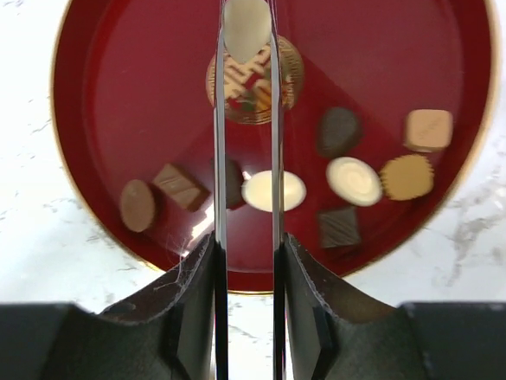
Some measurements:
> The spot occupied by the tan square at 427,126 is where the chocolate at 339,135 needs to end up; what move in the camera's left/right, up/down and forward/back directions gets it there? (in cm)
right 5.5 centimetres / up 0.5 centimetres / back 0.4 centimetres
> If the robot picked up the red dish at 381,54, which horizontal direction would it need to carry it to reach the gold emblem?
left
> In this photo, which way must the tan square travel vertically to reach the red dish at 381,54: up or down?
up
